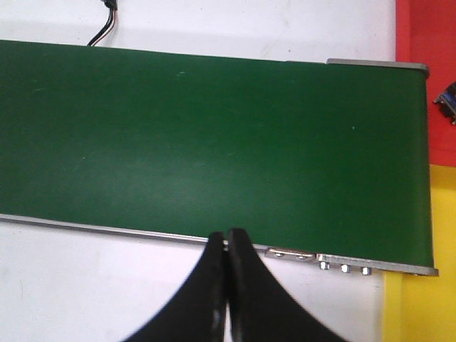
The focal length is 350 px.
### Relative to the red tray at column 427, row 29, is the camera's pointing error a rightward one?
no

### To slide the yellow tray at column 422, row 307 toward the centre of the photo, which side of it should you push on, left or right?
right

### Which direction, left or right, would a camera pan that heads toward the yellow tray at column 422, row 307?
right

